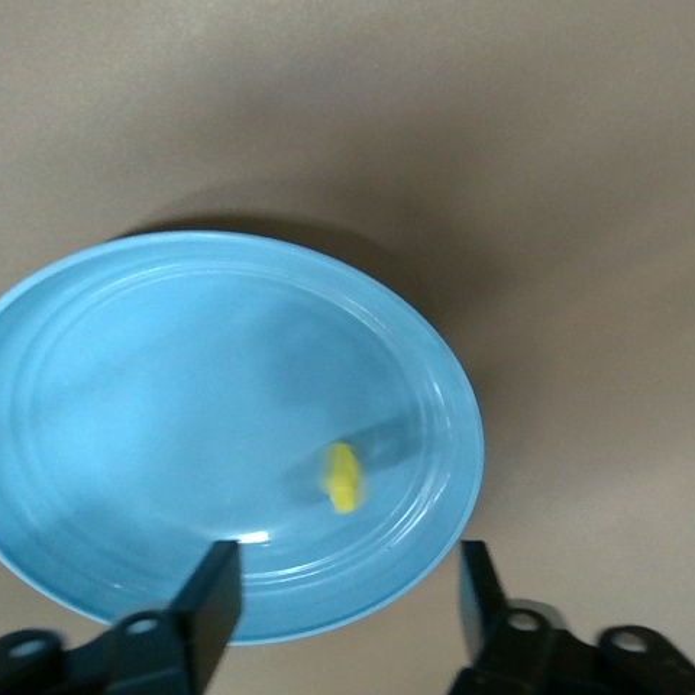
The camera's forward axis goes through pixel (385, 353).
What move, in cm along the camera axes (x right, y down, z forward), would bring the gripper's fingertips exactly to the yellow letter?
(-0.7, -1.0, 7.2)
